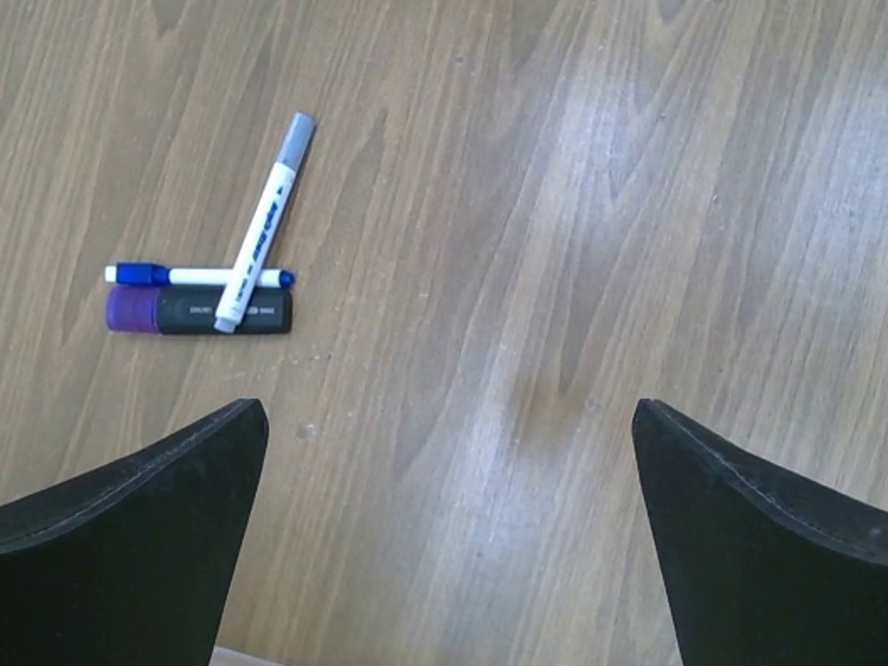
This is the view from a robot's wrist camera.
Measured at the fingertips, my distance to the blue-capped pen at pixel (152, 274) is 0.281 m.
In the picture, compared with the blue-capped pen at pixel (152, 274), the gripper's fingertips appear lower.
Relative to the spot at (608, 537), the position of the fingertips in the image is higher.
